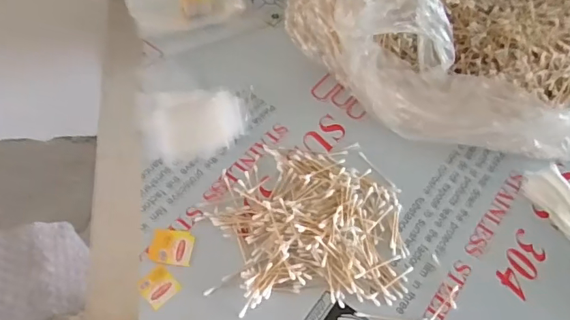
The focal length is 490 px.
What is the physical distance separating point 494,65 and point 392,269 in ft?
1.116

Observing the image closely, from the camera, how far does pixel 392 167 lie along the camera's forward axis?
0.701 m

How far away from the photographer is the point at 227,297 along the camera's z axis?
576mm

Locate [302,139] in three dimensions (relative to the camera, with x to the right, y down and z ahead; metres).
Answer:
(0.025, -0.030, 0.715)

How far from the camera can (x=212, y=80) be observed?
2.510 feet

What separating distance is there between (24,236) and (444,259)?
85.7 cm

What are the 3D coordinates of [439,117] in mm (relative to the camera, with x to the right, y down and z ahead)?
(194, -53, 618)

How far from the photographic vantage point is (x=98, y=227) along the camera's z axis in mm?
614

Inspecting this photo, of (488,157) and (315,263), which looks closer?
(315,263)

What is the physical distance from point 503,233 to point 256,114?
0.383 metres

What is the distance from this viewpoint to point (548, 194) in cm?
68.0

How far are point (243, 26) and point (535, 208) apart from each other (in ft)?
1.738

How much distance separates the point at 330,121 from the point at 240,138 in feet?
0.461

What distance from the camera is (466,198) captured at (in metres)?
0.682

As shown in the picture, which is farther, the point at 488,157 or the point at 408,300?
the point at 488,157

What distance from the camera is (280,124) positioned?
0.731m

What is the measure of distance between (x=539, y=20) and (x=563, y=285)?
14.89 inches

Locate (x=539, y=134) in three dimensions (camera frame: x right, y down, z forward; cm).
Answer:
(29.8, -3.0, 57.6)

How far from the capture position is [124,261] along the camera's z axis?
59.1 centimetres

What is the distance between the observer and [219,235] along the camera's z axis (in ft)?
2.040
